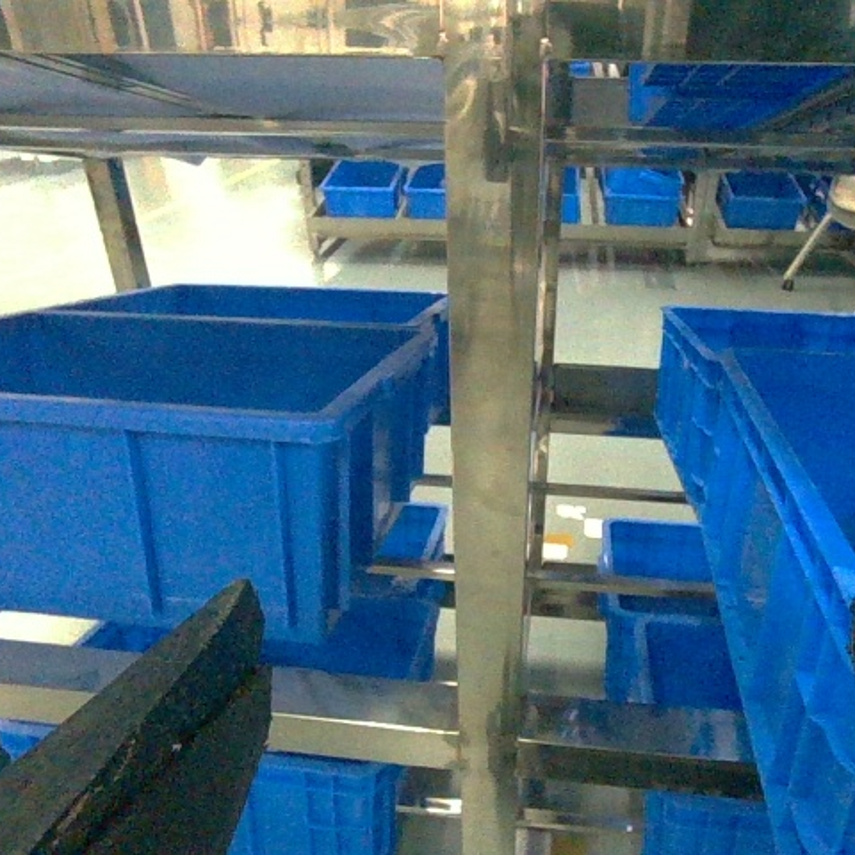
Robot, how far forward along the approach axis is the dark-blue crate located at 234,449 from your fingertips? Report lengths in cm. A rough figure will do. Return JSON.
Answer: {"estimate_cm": 32}
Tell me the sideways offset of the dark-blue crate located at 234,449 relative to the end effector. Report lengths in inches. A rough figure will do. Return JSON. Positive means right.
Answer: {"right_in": -7}
